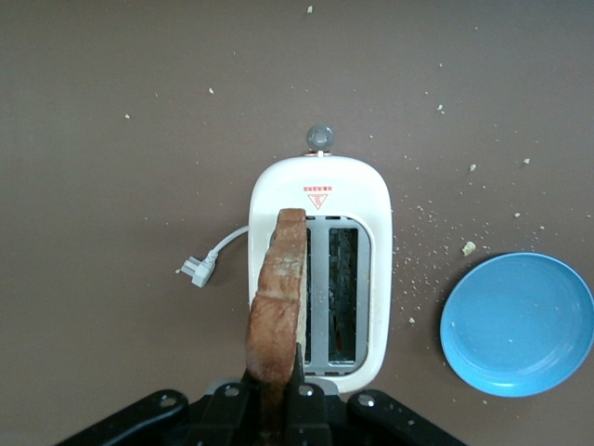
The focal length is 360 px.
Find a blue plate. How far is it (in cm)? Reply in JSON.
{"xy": [516, 323], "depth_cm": 48.0}
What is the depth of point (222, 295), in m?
0.49
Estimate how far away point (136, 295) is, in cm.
49.9
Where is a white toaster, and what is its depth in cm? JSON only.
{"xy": [371, 200], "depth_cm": 30.9}
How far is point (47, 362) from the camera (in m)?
0.52
